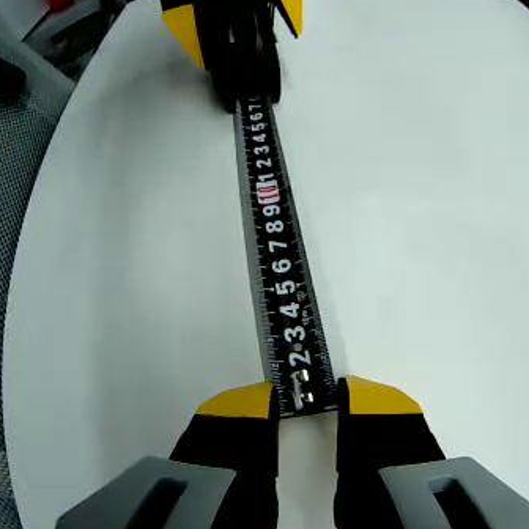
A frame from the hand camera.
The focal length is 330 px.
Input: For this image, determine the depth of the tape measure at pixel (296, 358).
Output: 0.119 meters.
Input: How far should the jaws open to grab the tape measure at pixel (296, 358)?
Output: 0.025 meters.
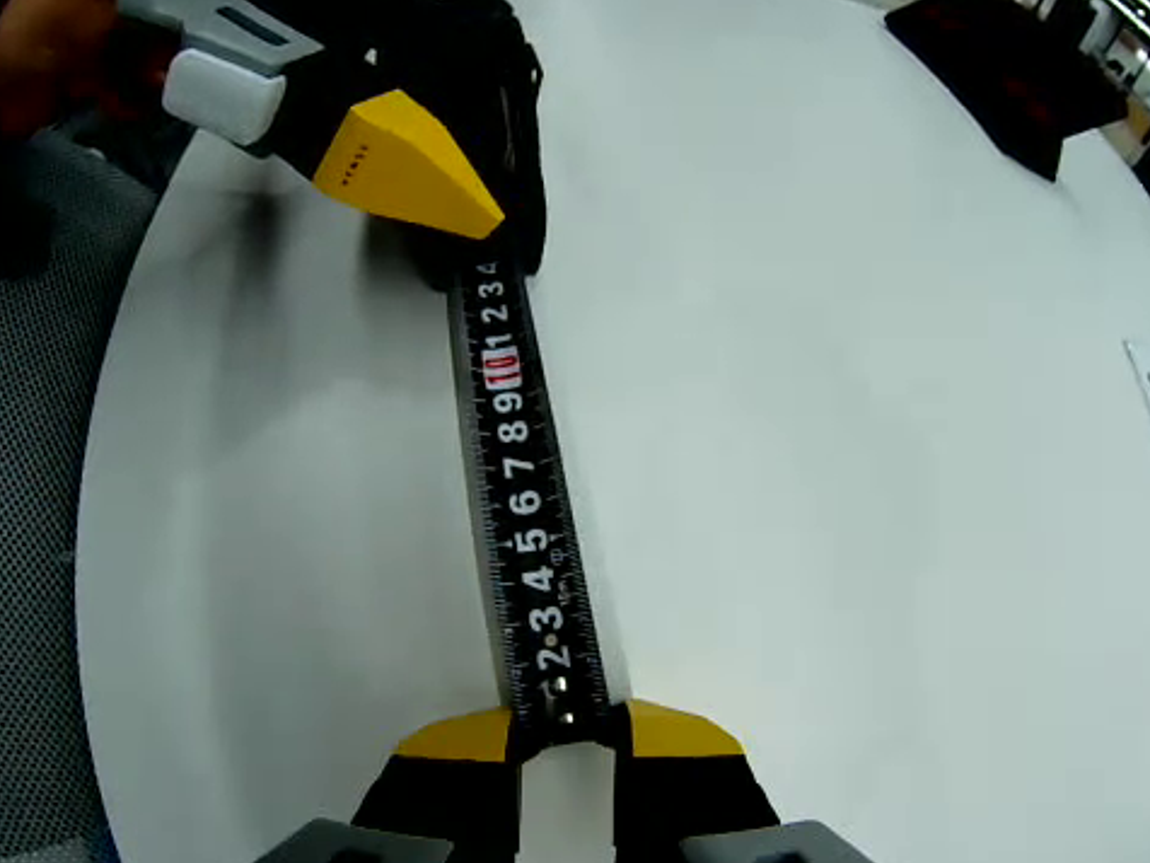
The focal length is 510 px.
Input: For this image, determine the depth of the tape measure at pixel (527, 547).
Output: 0.118 meters.
